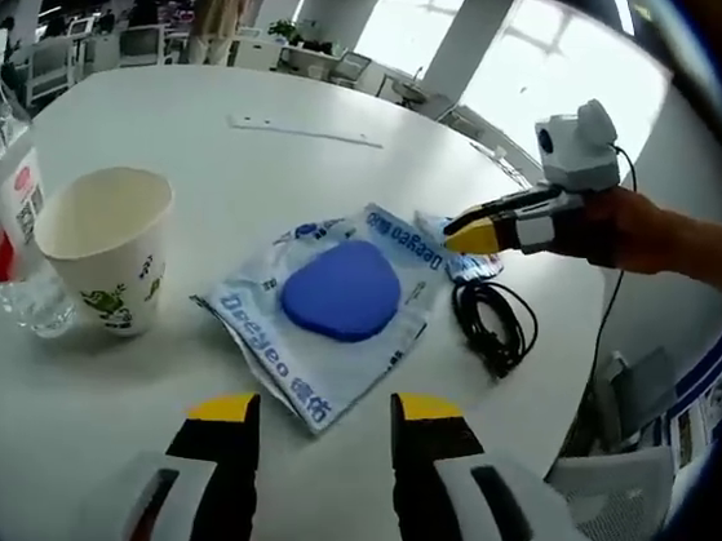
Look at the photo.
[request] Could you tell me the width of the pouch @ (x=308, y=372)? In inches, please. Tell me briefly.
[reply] Approximately 5.1 inches.
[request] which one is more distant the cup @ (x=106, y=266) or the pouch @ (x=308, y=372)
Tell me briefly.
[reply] The pouch is deeper.
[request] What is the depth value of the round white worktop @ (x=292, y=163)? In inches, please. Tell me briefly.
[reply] 12.6 inches.
